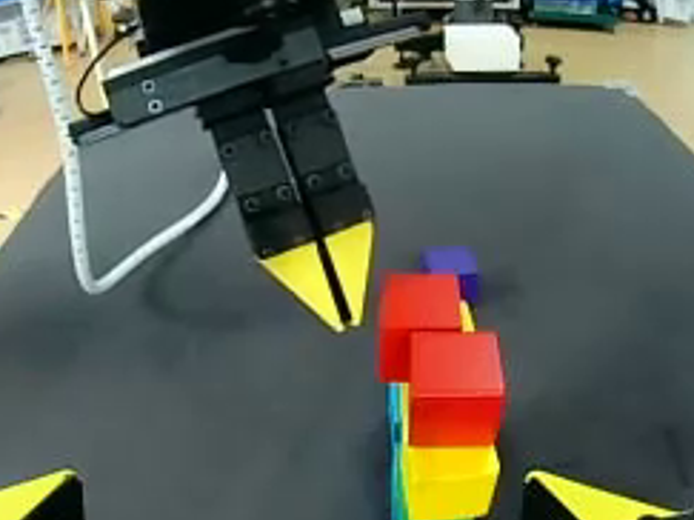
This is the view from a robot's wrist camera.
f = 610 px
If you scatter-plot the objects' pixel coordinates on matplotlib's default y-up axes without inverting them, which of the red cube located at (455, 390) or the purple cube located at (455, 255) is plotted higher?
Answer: The red cube.
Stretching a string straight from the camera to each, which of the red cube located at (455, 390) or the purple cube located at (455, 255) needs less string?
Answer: The red cube.
